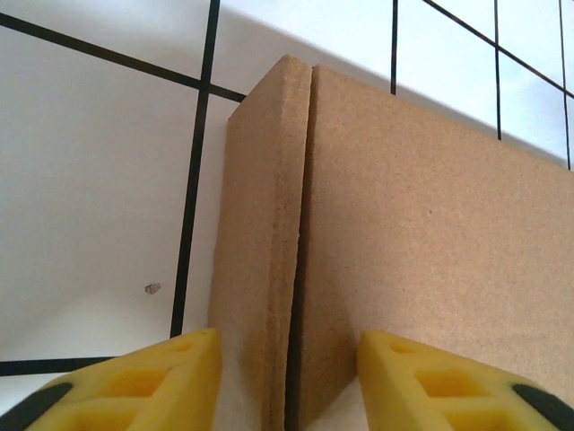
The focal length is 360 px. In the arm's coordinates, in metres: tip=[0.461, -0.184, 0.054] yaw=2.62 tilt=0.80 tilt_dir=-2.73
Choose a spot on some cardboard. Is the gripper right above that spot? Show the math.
Cardboard: at (257, 235)
Spot straight below the gripper: (290, 346)
Offset right in the picture ≈ -0.009 m
Offset up in the picture ≈ 0.029 m
Picture right, in the arm's axes = (cos(yaw), sin(yaw)) = (cos(2.62), sin(2.62)) = (-0.867, 0.498)
Picture up, in the arm's axes = (-sin(yaw), cos(yaw)) = (-0.498, -0.867)
Move = offset right * picture right + offset up * picture up = -0.009 * (-0.867, 0.498) + 0.029 * (-0.498, -0.867) = (-0.007, -0.030) m
New position = tip + move = (0.461, -0.184) + (-0.007, -0.030) = (0.454, -0.214) m
Distance to move = sqrt((-0.007)^2 + (-0.030)^2) = 0.031 m
Lined up (within 0.02 m)? 0.031 >= 0.02, so no
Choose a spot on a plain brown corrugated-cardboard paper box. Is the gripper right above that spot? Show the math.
Plain brown corrugated-cardboard paper box: at (437, 241)
Spot straight below the gripper: (290, 346)
Offset right in the picture ≈ 0.051 m
Offset up in the picture ≈ 0.029 m
Picture right, in the arm's axes = (cos(yaw), sin(yaw)) = (cos(2.62), sin(2.62)) = (-0.867, 0.498)
Picture up, in the arm's axes = (-sin(yaw), cos(yaw)) = (-0.498, -0.867)
Move = offset right * picture right + offset up * picture up = 0.051 * (-0.867, 0.498) + 0.029 * (-0.498, -0.867) = (-0.059, 0.000) m
New position = tip + move = (0.461, -0.184) + (-0.059, 0.000) = (0.402, -0.184) m
Distance to move = sqrt((-0.059)^2 + 0.000^2) = 0.059 m
Lined up (within 0.02 m)? 0.059 >= 0.02, so no
